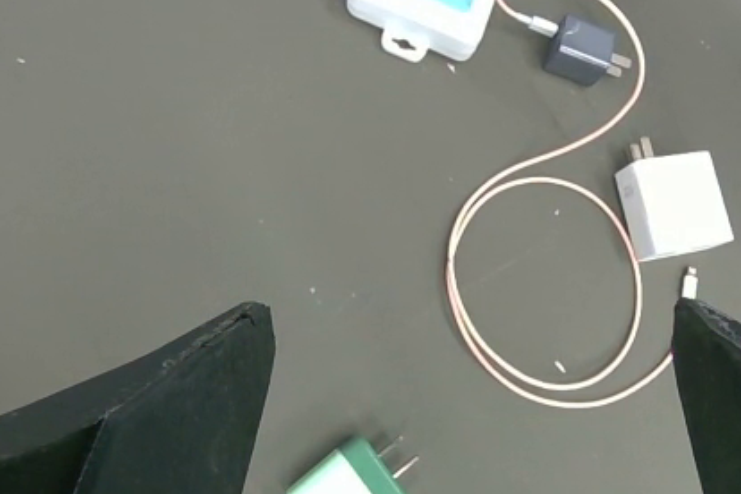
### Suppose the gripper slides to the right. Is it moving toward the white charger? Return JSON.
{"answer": true}

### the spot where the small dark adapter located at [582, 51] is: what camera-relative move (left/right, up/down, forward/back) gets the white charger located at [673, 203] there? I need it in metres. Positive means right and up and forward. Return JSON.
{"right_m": -0.052, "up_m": 0.090, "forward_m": 0.008}

